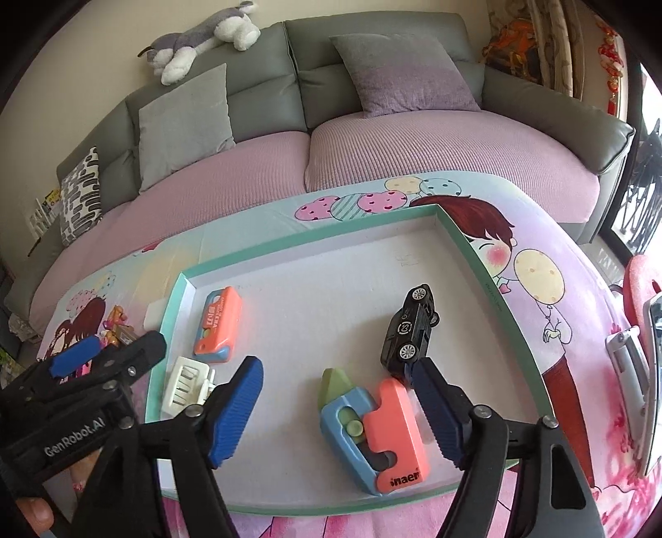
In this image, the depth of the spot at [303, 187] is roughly 0.461 m.
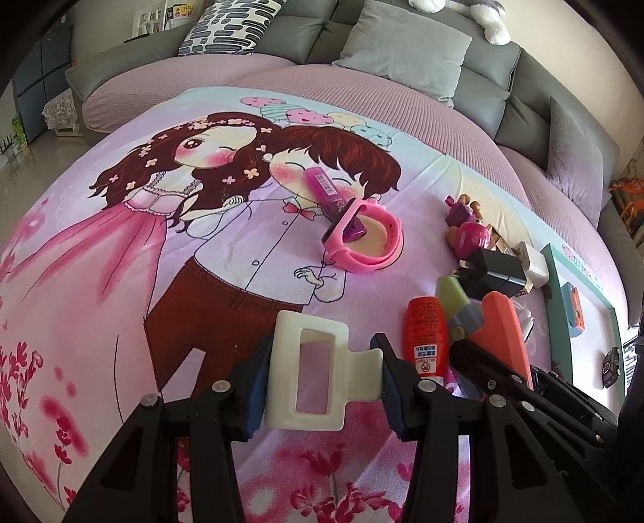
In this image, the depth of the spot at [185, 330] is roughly 0.124 m.
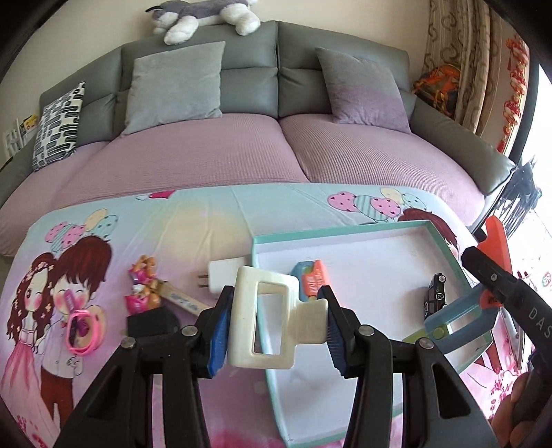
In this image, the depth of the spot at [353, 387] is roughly 0.161 m.
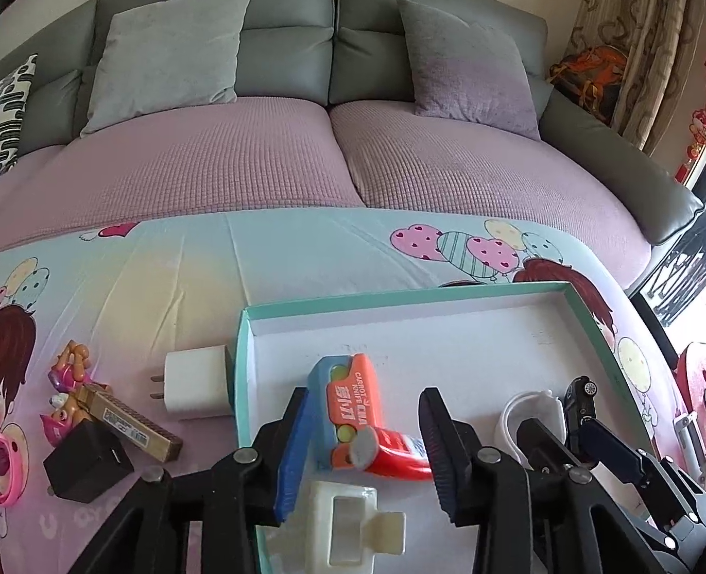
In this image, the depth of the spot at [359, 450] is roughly 0.136 m.
